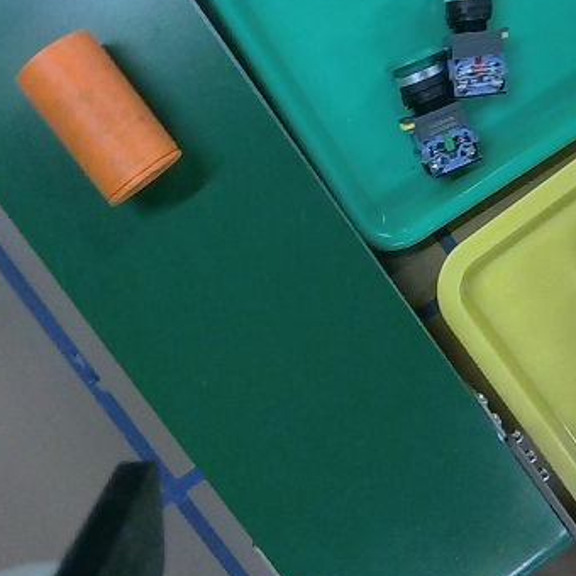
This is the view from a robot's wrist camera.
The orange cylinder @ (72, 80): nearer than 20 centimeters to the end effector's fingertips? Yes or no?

no

